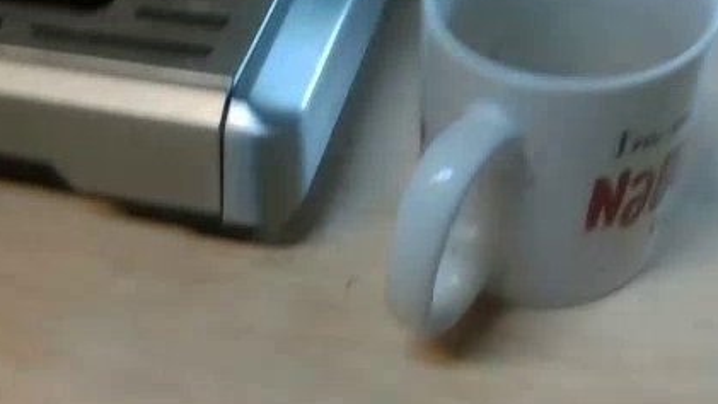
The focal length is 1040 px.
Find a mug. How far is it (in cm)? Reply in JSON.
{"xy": [568, 142], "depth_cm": 28.5}
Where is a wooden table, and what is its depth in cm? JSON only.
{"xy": [57, 363], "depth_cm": 34.7}
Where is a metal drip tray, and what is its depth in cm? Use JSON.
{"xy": [278, 108], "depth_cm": 33.8}
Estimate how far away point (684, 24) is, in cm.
30.5
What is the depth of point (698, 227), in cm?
36.3
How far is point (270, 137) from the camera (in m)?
0.336
